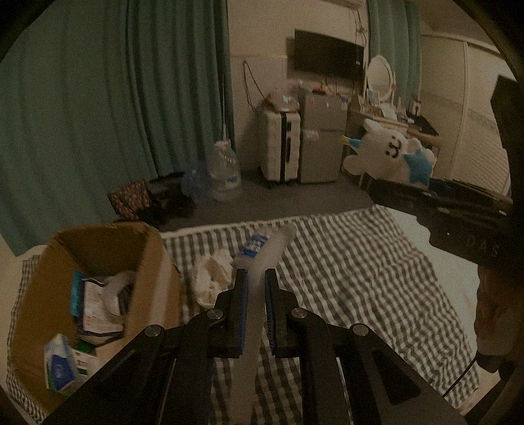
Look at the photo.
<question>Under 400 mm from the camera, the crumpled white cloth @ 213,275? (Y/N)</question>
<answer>Y</answer>
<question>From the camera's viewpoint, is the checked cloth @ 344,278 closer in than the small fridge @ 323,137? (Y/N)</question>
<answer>Y</answer>
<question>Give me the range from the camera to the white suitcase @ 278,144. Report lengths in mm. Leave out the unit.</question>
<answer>1432</answer>
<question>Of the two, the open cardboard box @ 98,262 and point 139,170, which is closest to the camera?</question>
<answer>open cardboard box @ 98,262</answer>
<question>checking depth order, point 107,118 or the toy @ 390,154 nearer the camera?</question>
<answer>toy @ 390,154</answer>
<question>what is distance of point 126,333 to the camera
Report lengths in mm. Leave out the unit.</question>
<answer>133</answer>
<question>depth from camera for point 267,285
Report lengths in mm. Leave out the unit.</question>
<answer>107</answer>
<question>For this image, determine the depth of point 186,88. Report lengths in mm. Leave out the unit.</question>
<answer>1419</answer>
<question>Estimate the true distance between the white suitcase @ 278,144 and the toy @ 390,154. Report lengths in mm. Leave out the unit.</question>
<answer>1437</answer>
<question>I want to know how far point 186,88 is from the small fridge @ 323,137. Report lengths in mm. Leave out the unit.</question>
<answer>1250</answer>
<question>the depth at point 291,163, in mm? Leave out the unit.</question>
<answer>1556</answer>
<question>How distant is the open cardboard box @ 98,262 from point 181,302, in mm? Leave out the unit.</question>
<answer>167</answer>
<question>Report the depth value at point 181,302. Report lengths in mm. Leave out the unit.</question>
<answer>301</answer>
